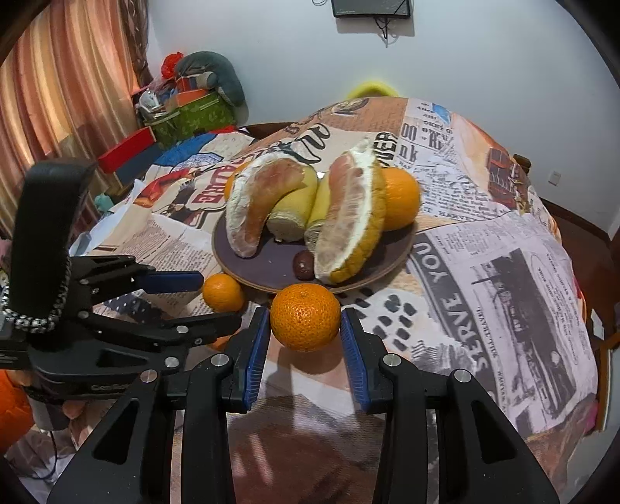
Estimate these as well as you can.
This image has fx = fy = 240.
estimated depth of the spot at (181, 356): 10.1 centimetres
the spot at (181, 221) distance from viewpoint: 26.2 centimetres
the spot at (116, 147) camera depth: 72.9 centimetres
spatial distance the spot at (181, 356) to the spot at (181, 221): 20.5 centimetres
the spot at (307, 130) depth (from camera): 40.7 centimetres
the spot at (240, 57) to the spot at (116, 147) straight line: 102.0 centimetres
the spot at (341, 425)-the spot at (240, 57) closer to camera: The spot at (341, 425)
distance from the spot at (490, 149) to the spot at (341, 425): 55.0 centimetres
